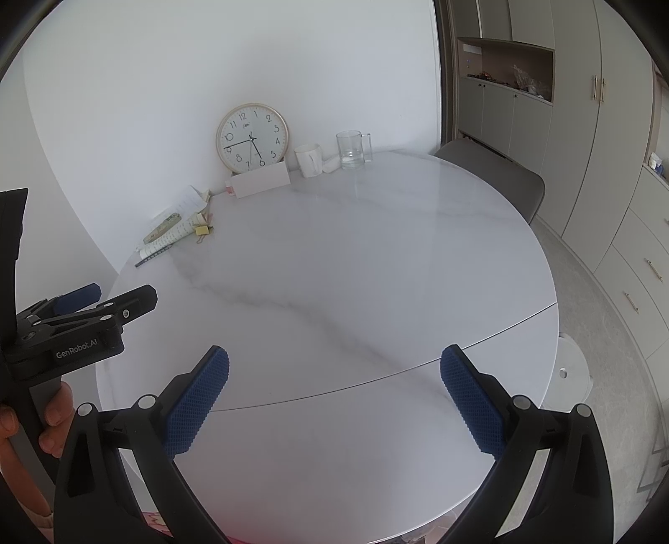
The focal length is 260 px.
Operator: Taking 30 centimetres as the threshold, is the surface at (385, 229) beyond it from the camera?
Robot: Yep.
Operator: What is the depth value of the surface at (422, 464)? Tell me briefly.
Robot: Close to 25.7 centimetres.
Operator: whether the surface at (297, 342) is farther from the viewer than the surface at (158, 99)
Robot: Nope.
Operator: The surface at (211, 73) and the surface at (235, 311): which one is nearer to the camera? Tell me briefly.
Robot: The nearer one is the surface at (235, 311).
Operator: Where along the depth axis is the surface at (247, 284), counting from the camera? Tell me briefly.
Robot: It's roughly 52.8 centimetres from the lens.
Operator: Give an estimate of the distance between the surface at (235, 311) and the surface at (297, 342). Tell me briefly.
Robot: My estimate is 15.5 centimetres.
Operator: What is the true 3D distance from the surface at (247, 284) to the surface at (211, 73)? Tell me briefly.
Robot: The distance is about 69.1 centimetres.
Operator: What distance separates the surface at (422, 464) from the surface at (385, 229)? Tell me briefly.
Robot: 47.9 centimetres
